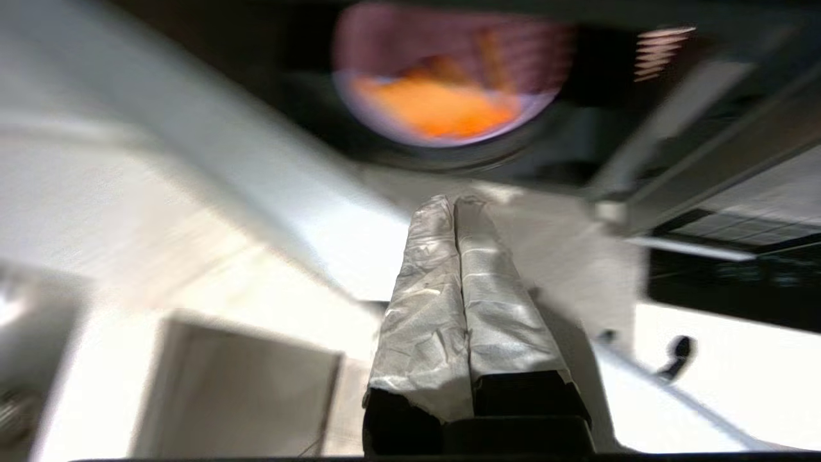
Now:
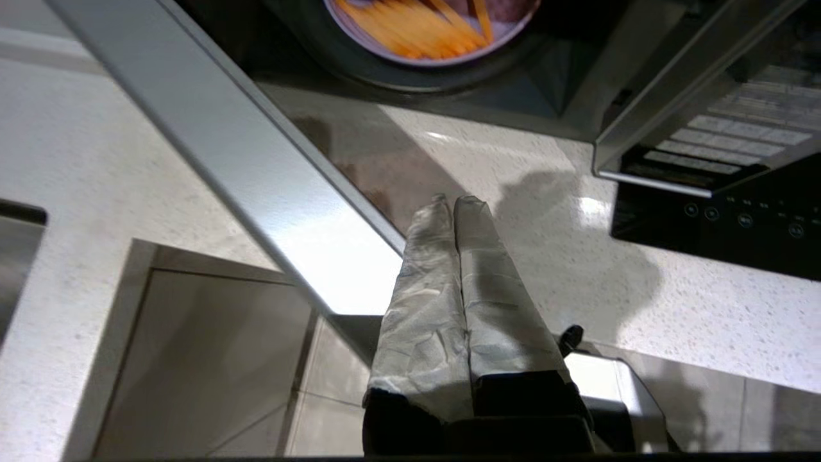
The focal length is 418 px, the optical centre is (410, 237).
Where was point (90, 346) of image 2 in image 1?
[130, 420]
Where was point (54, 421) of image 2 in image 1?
out of view
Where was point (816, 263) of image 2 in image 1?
out of view
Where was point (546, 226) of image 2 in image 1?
[577, 291]
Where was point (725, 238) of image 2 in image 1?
[765, 299]
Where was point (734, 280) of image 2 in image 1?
[778, 344]
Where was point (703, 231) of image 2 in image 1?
[741, 293]
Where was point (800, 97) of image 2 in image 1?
out of view
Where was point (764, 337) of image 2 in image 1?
out of view
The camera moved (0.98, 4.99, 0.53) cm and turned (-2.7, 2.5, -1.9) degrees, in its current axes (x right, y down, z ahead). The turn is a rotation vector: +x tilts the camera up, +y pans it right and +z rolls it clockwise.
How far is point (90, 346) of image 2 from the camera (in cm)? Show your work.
In image 1: (130, 420)
Lens distortion: small
Corrected for the turn = (130, 420) rotated by (2.7, -2.5, 1.9) degrees = (103, 393)
Shift in y = 393 − 346 = 47 px
Pixels from centre = 393 − 237 = 156 px
Depth = (focal length × move down − pixels from centre × move ahead) ÷ shift = (418 × 4.99 − 156 × 0.53) ÷ 47 = (2085.82 − 82.68) ÷ 47 = 2003.14 ÷ 47 = 42.6 cm
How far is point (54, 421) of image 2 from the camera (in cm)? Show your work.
In image 1: out of view, so can't triangulate
Depth ≈ 41.5 cm
